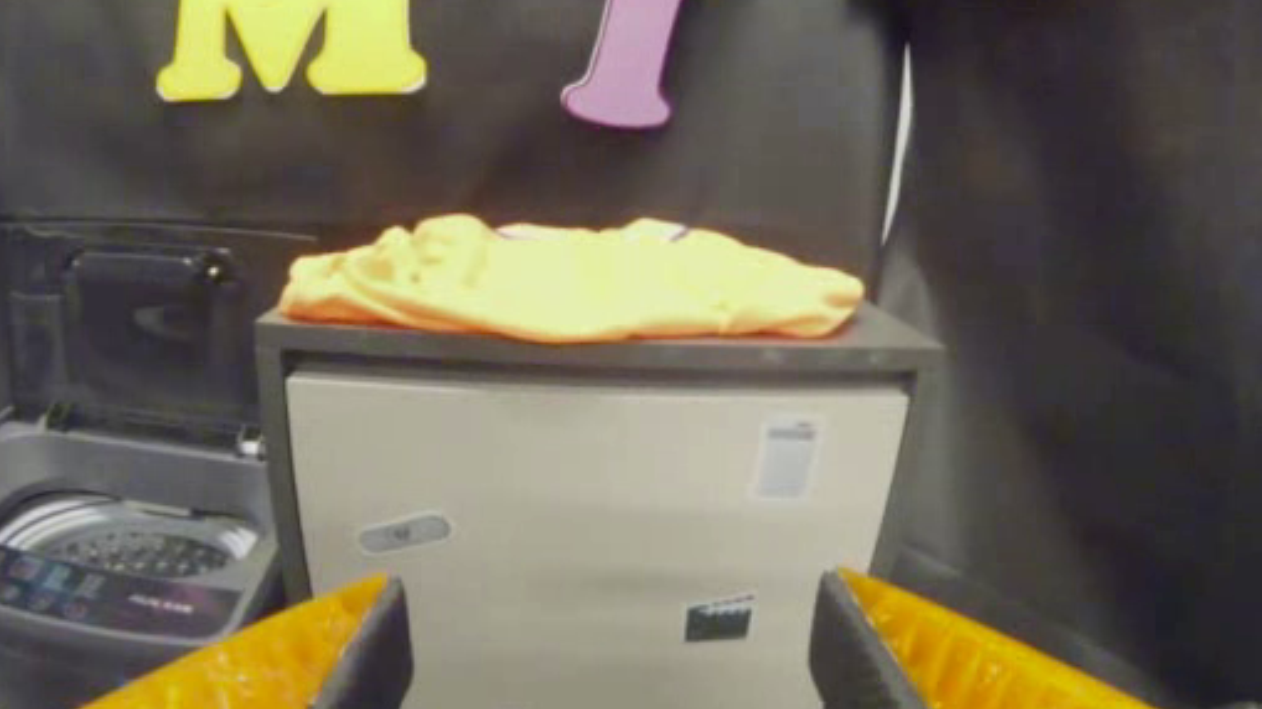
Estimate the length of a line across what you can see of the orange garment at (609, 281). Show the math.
Physical size ≈ 35.8 cm
Edge pixels: (291, 273), (862, 288)
Size in pixels = √((862 - 291)² + (288 - 273)²) = 571 px
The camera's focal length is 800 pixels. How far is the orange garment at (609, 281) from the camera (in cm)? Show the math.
Depth = focal length · physical size / size in pixels = 800 · 35.8 / 571 = 50.2 cm
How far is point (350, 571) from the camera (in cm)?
41.3
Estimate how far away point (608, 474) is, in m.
0.42
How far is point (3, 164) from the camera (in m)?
0.88
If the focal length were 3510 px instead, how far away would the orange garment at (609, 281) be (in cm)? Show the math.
Depth = focal length · physical size / size in pixels = 3510 · 35.8 / 571 = 220.1 cm
